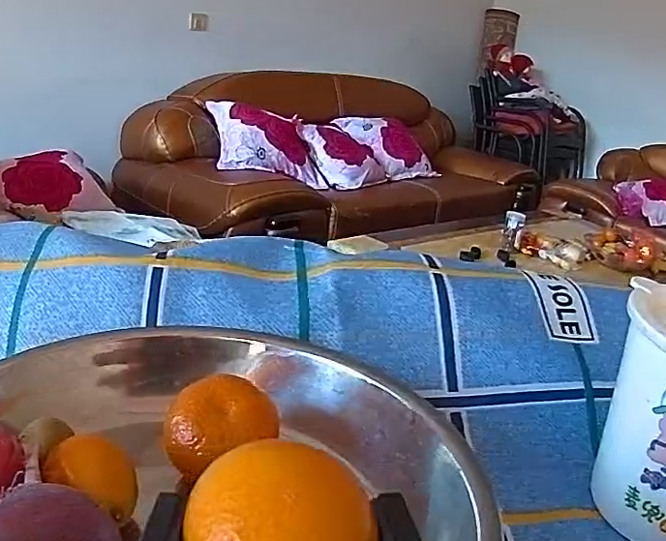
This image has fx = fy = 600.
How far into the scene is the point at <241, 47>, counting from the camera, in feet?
9.5

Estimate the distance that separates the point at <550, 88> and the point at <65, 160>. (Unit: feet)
11.4

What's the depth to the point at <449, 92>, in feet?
13.4

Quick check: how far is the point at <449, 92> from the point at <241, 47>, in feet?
5.8

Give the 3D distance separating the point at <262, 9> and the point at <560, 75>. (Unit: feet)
7.5

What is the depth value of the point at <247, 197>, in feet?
6.8

